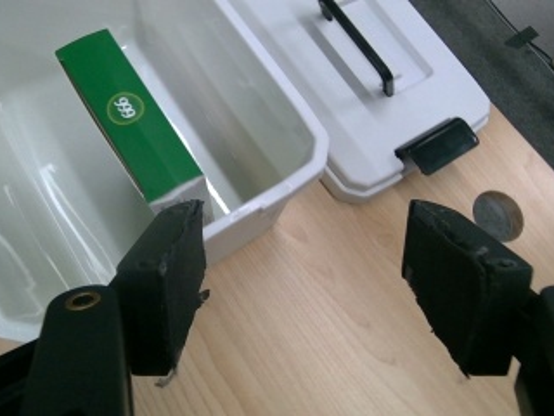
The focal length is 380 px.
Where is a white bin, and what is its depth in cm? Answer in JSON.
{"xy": [38, 212], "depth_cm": 28.9}
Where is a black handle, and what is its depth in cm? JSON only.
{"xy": [355, 35], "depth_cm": 30.0}
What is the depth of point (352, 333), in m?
0.29
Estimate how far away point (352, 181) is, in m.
0.30
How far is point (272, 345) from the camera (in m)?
0.28
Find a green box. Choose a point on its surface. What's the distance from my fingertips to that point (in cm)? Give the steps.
Where the fingertips would meet: at (304, 229), depth ≈ 11.2 cm
Green box: at (144, 139), depth ≈ 16.5 cm
Ahead = object depth - fingertip depth = 16.5 - 11.2 = 5.3 cm
Right of the fingertips ≈ -6.6 cm
Down from the fingertips ≈ -3.6 cm
Distance = √(ahead² + right² + down²) = √(5.3² + (-6.6)² + (-3.6)²) = 9.2 cm
